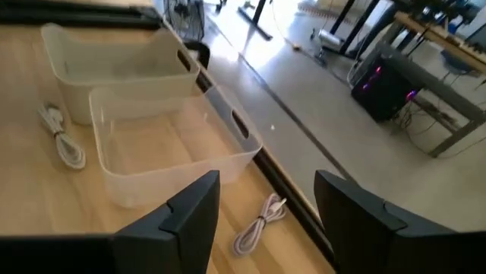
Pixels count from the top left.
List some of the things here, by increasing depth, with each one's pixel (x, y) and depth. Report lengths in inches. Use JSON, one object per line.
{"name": "wooden desk", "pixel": [39, 195], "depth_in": 10.7}
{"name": "bundled white cable", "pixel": [73, 155], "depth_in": 12.3}
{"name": "bundled white cable", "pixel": [244, 243], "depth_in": 12.4}
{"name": "clear plastic bin", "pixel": [151, 146], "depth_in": 14.4}
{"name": "beige plastic bin", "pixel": [78, 68], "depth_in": 15.8}
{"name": "wooden desk", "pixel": [437, 34], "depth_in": 90.9}
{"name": "black computer tower", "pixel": [383, 90], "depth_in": 96.9}

